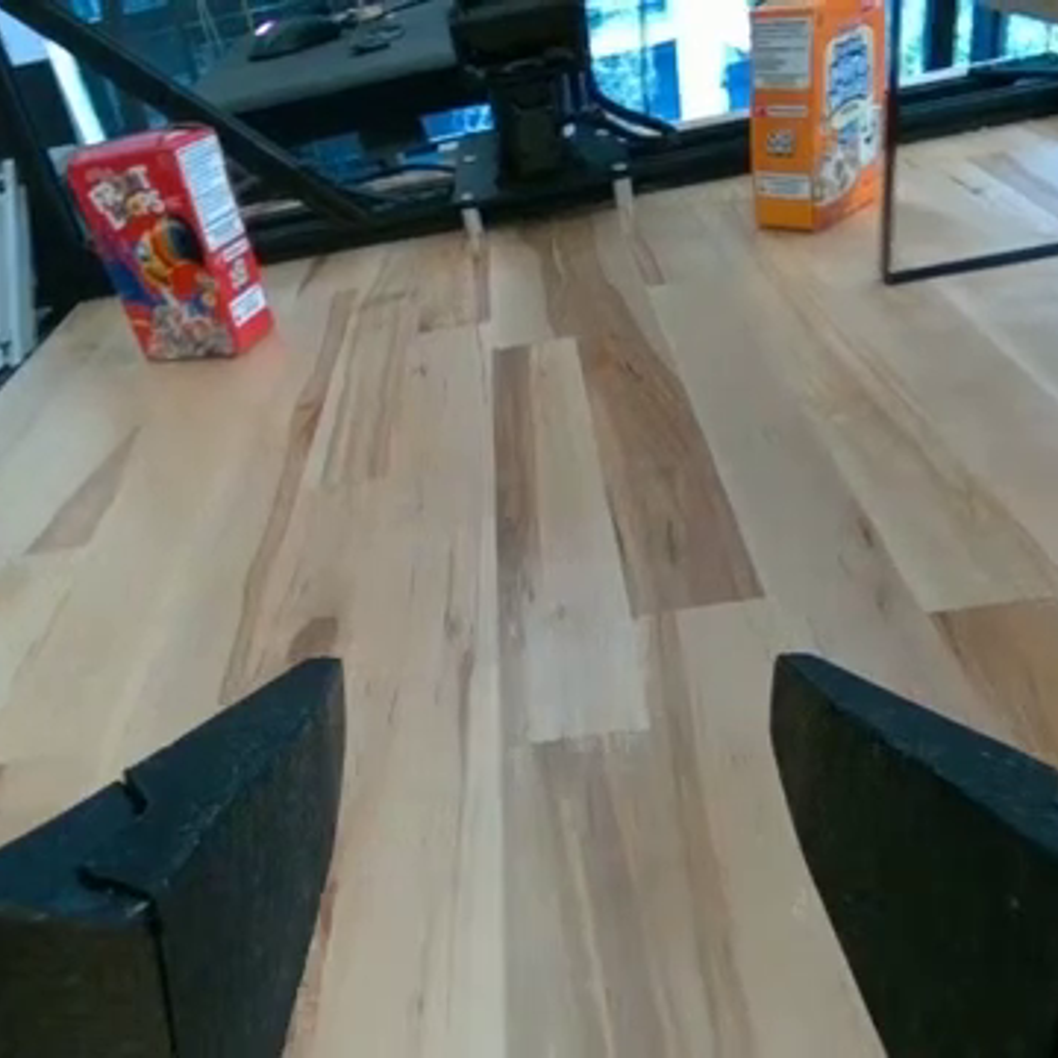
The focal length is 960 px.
To make the centring error on the orange box near (797, 204) worse, should the camera be rotated left or right?

left

Which side of centre would the red box near (151, 186) appear on in a copy of this photo wrongly mirrored left-to-right once, right or left?

right

